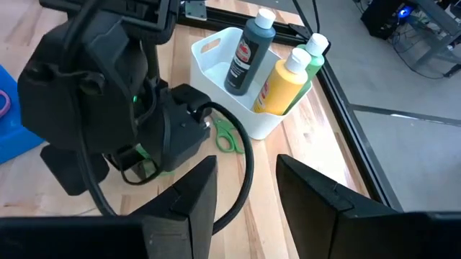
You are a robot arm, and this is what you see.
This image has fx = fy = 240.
Input: From the wrist camera, does the dark grey bottle at (258,34) show up left or right of the gripper?
Output: right
Input: Estimate how far the green bottle at (315,46) sits to the left or right of the gripper tips.
Output: 11.6 cm right
Input: What's the horizontal offset of the white bin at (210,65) from the tool tip in this view?
Output: 4.9 cm left
Input: To aim the TCP right at the green bottle at (315,46), is that up or down in the image?
Output: up
